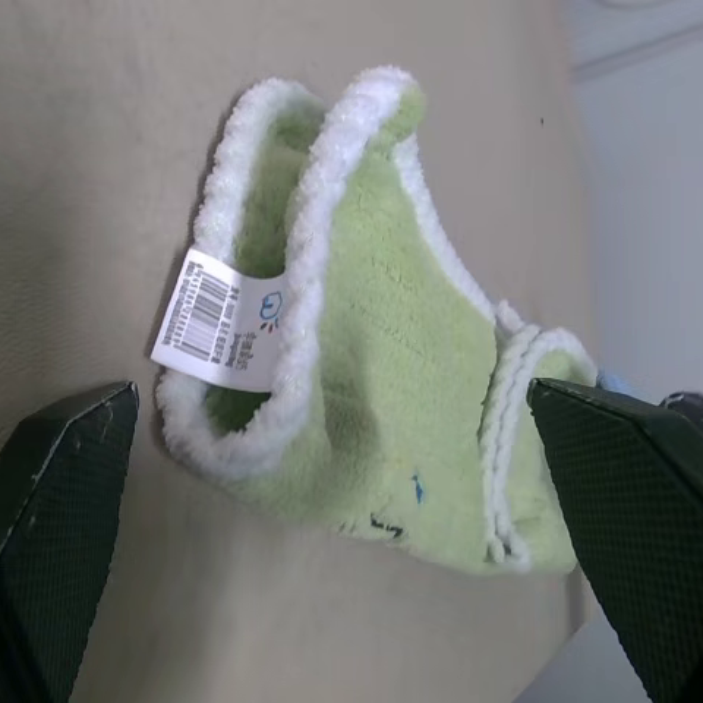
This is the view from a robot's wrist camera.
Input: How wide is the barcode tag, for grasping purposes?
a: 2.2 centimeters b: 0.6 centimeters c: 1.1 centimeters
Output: a
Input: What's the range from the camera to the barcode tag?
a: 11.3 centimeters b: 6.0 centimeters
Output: a
